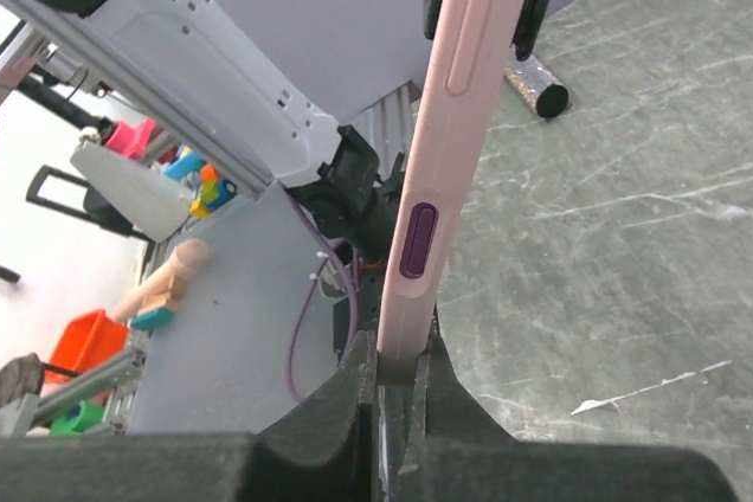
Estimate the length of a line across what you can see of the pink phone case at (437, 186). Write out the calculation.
True size ≈ 1.2 cm
Edge pixels: (405, 177), (467, 194)
Apparent size = √((467 − 405)² + (194 − 177)²) = 64 px
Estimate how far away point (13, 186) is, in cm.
248.8
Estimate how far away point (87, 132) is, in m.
1.218
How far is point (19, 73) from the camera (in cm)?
76.8
